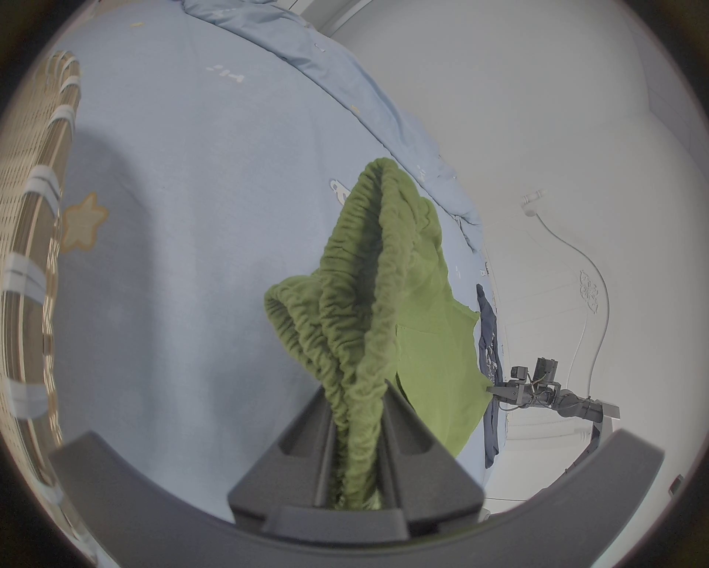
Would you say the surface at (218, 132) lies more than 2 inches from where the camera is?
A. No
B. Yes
B
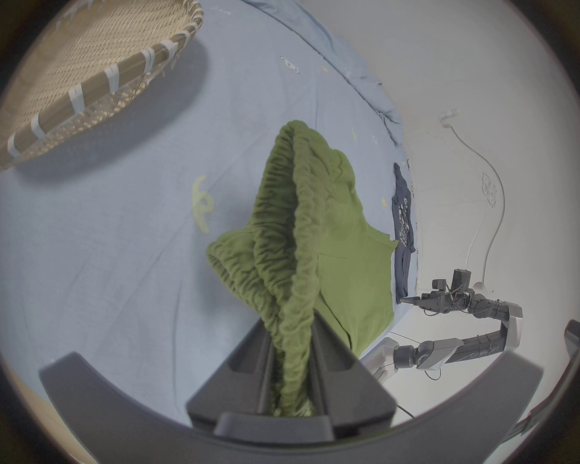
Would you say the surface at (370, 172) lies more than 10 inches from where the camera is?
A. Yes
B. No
A
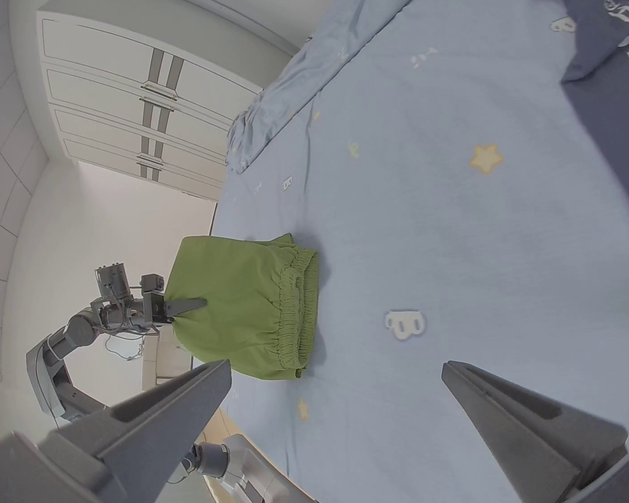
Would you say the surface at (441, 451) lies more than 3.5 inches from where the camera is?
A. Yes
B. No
A
